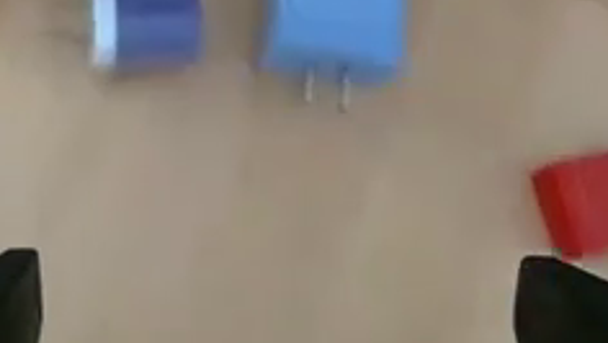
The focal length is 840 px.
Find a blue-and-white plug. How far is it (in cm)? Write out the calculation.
Pixel: (148, 16)
Opposite edges: (86, 20), (202, 20)
Size in the image = 202 - 86 = 116 px
Actual size ≈ 3.7 cm
Distance from the camera = focal length · actual size / size in the image = 840 · 3.7 / 116 = 26.8 cm
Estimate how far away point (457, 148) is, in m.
0.304
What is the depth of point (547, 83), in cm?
31.8
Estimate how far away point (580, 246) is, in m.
0.289
